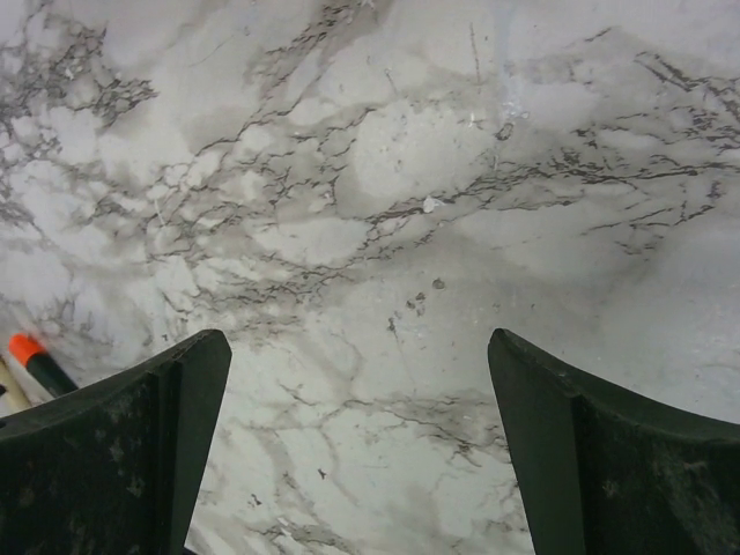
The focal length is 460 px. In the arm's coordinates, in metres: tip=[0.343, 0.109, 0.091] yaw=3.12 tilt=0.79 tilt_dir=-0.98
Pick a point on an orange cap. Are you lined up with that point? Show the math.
Orange cap: pixel (21, 346)
Going straight down, the gripper lands at: (444, 286)
Offset right in the picture ~ -0.431 m
Offset up in the picture ~ -0.108 m
Picture right, in the arm's axes = (cos(yaw), sin(yaw)) = (cos(3.12), sin(3.12)) = (-1.000, 0.022)
Picture up, in the arm's axes = (-sin(yaw), cos(yaw)) = (-0.022, -1.000)
Move = offset right * picture right + offset up * picture up = -0.431 * (-1.000, 0.022) + (-0.108) * (-0.022, -1.000) = (0.433, 0.099) m
Goal = tip + move = (0.343, 0.109) + (0.433, 0.099) = (0.776, 0.208) m
Distance to move = sqrt(0.433**2 + 0.099**2) = 0.444 m
Lined up (within 0.02 m)? 0.444 >= 0.02, so no
